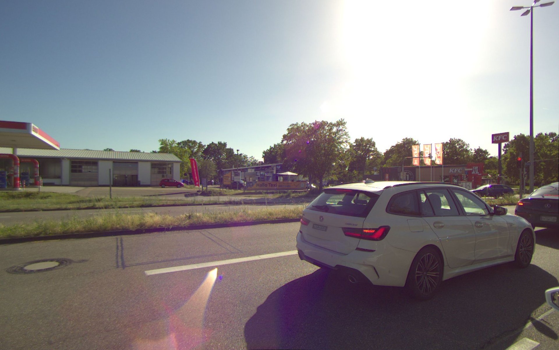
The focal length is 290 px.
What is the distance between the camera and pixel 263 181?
1376 inches

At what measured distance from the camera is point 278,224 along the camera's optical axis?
28.4 feet

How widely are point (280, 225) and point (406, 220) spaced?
17.8ft

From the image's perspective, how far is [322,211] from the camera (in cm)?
394

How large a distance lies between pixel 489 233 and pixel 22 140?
44213mm

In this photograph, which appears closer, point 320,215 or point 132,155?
point 320,215

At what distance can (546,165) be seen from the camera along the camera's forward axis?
6478 cm

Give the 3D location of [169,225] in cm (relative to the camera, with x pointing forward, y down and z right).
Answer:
(806, 130, -317)

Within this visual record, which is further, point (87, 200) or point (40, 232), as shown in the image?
point (87, 200)

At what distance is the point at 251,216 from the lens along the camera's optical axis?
9.57 meters

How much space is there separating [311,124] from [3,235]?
31.3 meters

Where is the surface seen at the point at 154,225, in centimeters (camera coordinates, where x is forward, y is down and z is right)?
(785, 128, -348)

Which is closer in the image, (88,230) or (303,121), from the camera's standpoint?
(88,230)

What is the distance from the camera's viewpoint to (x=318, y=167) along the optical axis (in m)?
32.3

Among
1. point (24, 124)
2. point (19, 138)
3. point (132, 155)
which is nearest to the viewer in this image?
point (24, 124)

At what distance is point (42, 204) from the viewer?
16.8m

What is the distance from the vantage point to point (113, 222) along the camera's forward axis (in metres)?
7.64

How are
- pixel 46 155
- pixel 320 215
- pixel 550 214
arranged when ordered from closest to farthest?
pixel 320 215
pixel 550 214
pixel 46 155

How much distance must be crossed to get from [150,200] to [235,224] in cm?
1292

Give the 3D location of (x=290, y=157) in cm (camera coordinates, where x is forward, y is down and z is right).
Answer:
(3068, -197, 98)

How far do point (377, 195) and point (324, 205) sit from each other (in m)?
0.69

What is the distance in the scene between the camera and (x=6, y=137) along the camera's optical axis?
3099cm

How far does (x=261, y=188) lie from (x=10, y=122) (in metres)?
24.3
